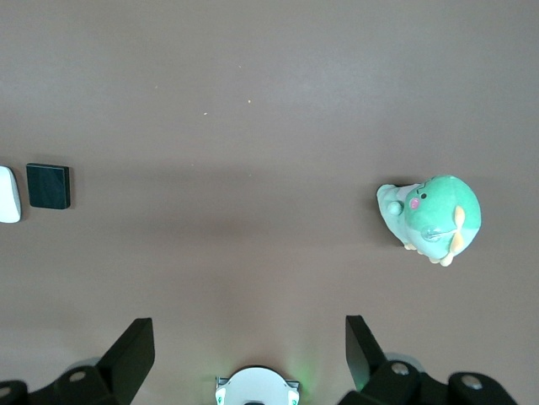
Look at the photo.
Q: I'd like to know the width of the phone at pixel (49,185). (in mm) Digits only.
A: 80
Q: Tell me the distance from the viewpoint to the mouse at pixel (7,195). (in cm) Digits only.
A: 62.4
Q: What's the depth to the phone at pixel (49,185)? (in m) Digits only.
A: 0.617
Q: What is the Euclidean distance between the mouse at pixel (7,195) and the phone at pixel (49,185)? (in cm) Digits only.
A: 8.9
